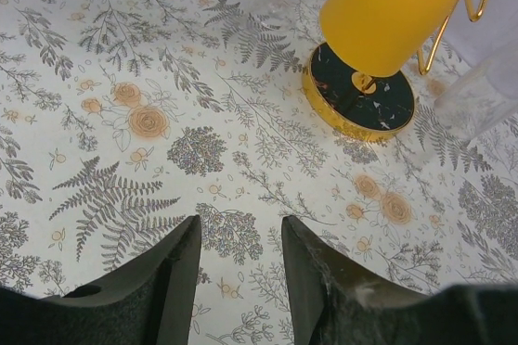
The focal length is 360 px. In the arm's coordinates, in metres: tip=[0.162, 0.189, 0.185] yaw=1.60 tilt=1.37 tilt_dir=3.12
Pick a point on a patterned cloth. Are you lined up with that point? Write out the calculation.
Patterned cloth: pixel (113, 110)
Where the gripper would land if it went straight down: (186, 297)
Gap right in the picture ≈ -0.088 m
Gap up in the picture ≈ 0.178 m
Picture right, in the arm's axes = (cos(yaw), sin(yaw)) = (cos(1.60), sin(1.60)) = (-0.029, 1.000)
Picture up, in the arm's axes = (-sin(yaw), cos(yaw)) = (-1.000, -0.029)
Move = gap right × picture right + gap up × picture up = -0.088 × (-0.029, 1.000) + 0.178 × (-1.000, -0.029) = (-0.175, -0.093) m
Goal = tip + move = (0.162, 0.189) + (-0.175, -0.093) = (-0.013, 0.096) m
Length of the move = √((-0.175)² + (-0.093)²) = 0.198 m
Lined up (within 0.02 m)? 0.198 ≥ 0.02, so no
